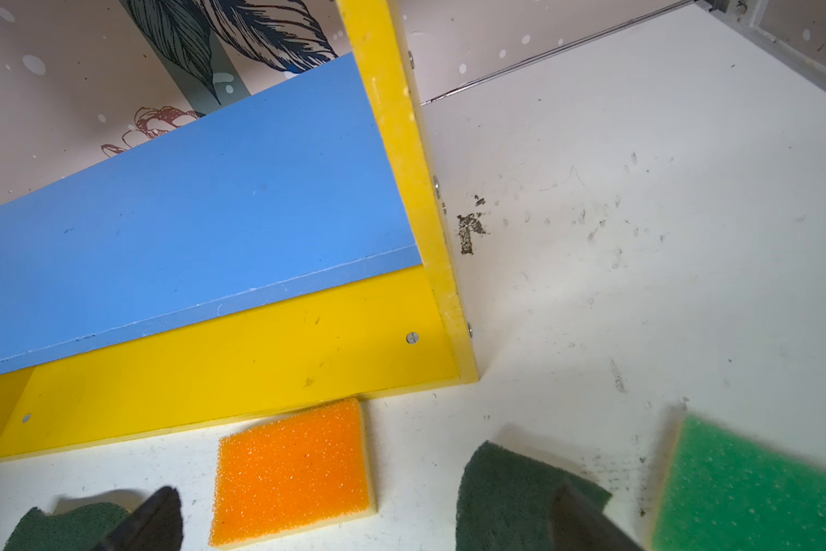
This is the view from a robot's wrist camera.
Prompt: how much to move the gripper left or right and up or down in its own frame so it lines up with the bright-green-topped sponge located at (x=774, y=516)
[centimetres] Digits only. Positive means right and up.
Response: 18.3, -6.9

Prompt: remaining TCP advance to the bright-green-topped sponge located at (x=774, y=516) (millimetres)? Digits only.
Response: 45

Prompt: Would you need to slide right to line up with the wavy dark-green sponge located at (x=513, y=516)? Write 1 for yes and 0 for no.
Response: 1

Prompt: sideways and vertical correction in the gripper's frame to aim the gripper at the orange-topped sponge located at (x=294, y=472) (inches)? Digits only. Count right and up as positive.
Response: -2.0, -5.1

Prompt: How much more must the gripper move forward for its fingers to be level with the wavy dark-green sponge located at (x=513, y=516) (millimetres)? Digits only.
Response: 64

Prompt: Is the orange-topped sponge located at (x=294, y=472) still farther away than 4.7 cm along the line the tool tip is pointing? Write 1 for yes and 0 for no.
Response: 1

